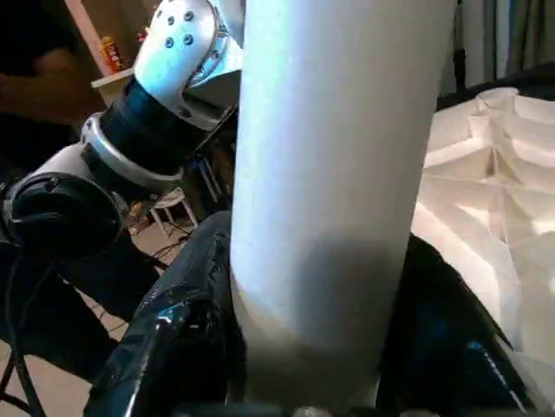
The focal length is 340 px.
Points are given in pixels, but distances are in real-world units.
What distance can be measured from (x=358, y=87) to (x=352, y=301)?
4.2 centimetres

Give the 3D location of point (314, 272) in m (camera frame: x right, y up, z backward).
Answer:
(0.007, -0.012, -0.068)

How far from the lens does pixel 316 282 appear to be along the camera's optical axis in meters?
0.07

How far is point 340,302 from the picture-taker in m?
0.07

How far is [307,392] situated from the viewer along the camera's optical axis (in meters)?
0.08

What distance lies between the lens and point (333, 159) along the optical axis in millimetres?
62

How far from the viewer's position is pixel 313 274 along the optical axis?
0.222ft

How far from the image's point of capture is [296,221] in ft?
0.22

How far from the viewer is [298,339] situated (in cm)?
7.3

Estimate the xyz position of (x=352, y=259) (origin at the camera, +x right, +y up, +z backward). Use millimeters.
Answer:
(15, -9, -67)

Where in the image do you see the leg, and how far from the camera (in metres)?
(339, 174), 0.063 metres

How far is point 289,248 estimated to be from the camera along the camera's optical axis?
6.8 cm
